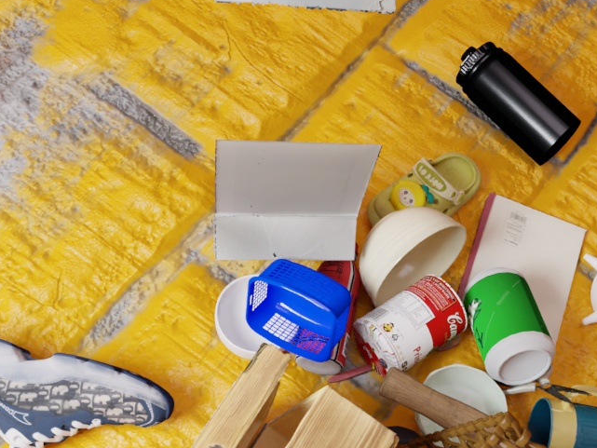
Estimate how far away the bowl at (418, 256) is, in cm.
108.5
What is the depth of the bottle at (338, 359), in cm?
108.0
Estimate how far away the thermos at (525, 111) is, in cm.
124.9
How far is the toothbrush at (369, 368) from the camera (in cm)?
109.5
